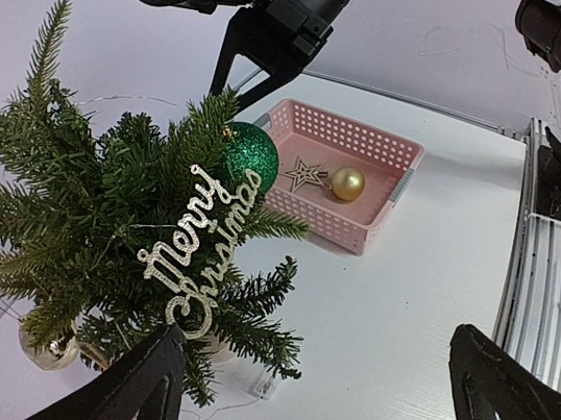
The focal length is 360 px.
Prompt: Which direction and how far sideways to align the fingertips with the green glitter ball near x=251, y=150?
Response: It comes to 48 millimetres to the left.

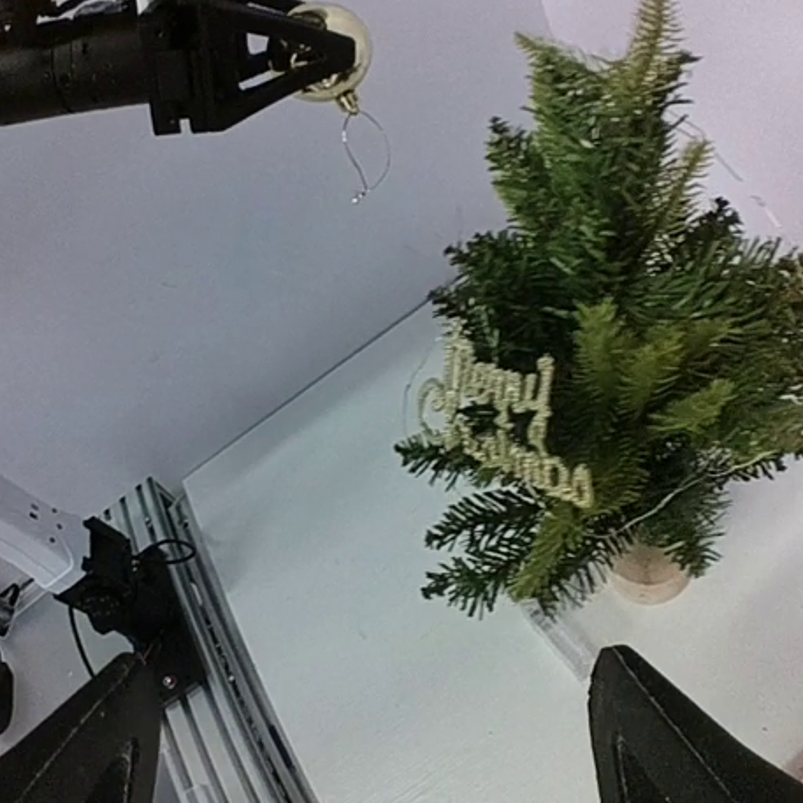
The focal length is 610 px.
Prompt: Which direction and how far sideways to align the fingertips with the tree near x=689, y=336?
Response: It comes to 110 millimetres to the right.

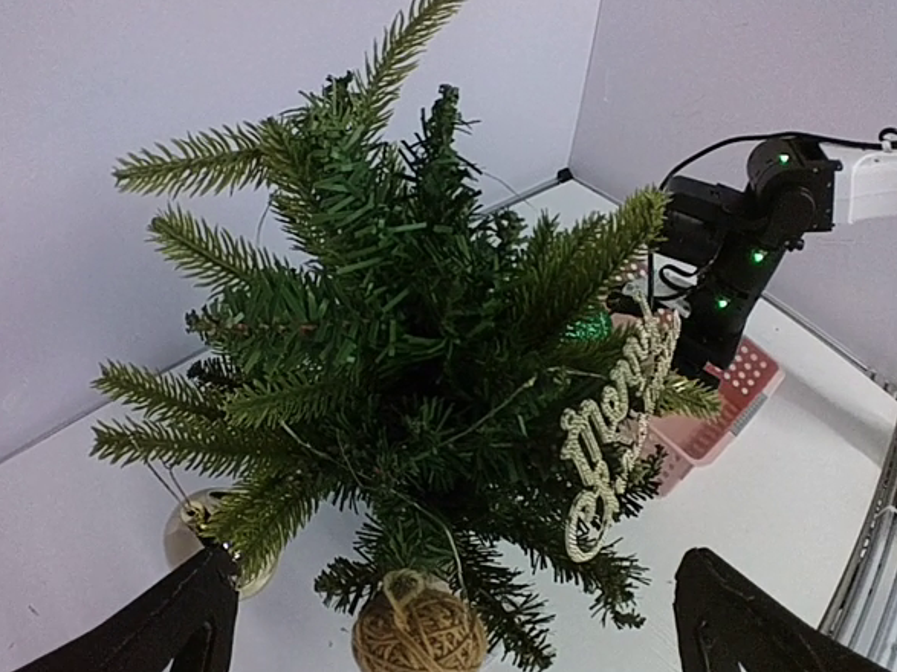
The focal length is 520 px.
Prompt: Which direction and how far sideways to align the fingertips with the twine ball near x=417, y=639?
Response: It comes to 16 millimetres to the left.

